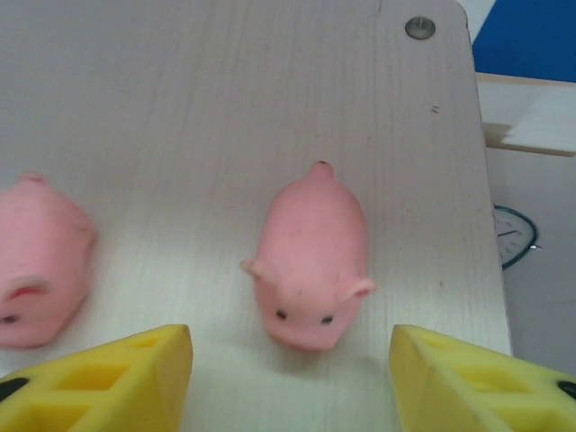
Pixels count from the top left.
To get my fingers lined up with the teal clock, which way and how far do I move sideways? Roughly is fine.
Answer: 10 inches to the right
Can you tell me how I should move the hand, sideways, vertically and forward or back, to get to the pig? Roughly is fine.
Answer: 0 inches to the right, 1 inch up, 0 inches forward
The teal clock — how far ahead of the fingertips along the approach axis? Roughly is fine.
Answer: 11 inches
